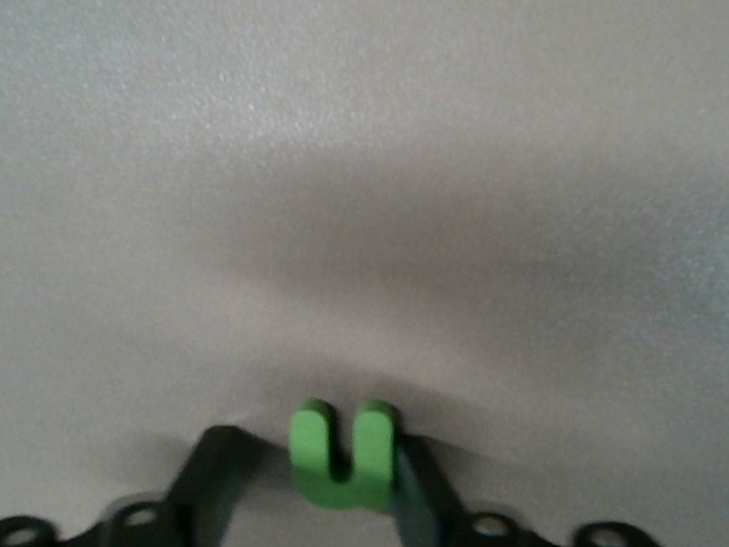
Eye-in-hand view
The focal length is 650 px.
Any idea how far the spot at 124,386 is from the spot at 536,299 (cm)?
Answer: Approximately 10.0 cm.
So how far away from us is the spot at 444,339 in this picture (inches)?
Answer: Roughly 5.9 in from the viewpoint.
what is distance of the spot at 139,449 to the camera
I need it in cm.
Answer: It's about 16.0 cm away.
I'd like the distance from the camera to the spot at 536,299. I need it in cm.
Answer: It's roughly 14.8 cm from the lens.
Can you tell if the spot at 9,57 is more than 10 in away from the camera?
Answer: No.
